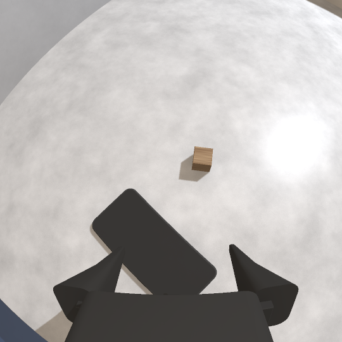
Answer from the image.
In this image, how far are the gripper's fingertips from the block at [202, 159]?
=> ~12.5 cm
